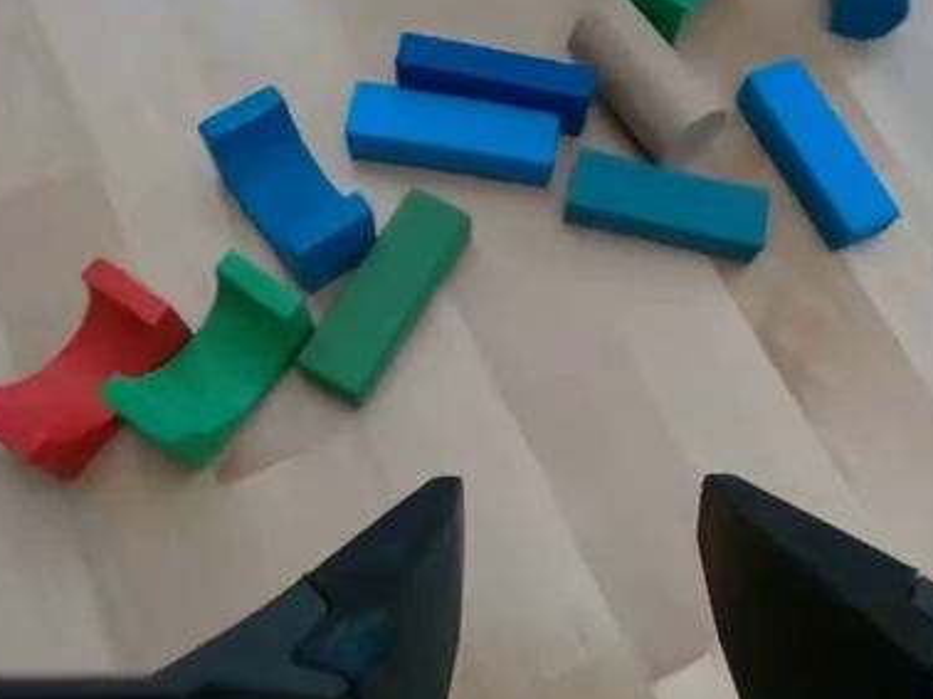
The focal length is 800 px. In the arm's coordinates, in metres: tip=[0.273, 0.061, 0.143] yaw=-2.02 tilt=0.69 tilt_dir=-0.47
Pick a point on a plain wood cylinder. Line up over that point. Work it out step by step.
Plain wood cylinder: pixel (645, 77)
Going straight down, the gripper lands at: (535, 594)
Error right in the picture ~ 0.039 m
Error up in the picture ~ 0.181 m
Picture right, in the arm's axes = (cos(yaw), sin(yaw)) = (cos(-2.02), sin(-2.02)) = (-0.434, -0.901)
Picture up, in the arm's axes = (-sin(yaw), cos(yaw)) = (0.901, -0.434)
Move = error right * picture right + error up * picture up = 0.039 * (-0.434, -0.901) + 0.181 * (0.901, -0.434) = (0.146, -0.114) m
Goal = tip + move = (0.273, 0.061) + (0.146, -0.114) = (0.419, -0.053) m
Distance to move = sqrt(0.146**2 + (-0.114)**2) = 0.185 m
Already lined up (within 0.02 m)? 0.185 >= 0.02, so no
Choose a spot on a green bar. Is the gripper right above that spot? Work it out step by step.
Green bar: pixel (386, 295)
Going straight down, the gripper lands at: (535, 594)
Error right in the picture ~ -0.051 m
Error up in the picture ~ 0.096 m
Picture right, in the arm's axes = (cos(yaw), sin(yaw)) = (cos(-2.02), sin(-2.02)) = (-0.434, -0.901)
Picture up, in the arm's axes = (-sin(yaw), cos(yaw)) = (0.901, -0.434)
Move = error right * picture right + error up * picture up = -0.051 * (-0.434, -0.901) + 0.096 * (0.901, -0.434) = (0.109, 0.004) m
Goal = tip + move = (0.273, 0.061) + (0.109, 0.004) = (0.382, 0.065) m
Distance to move = sqrt(0.109**2 + 0.004**2) = 0.109 m
Lined up (within 0.02 m)? 0.109 >= 0.02, so no
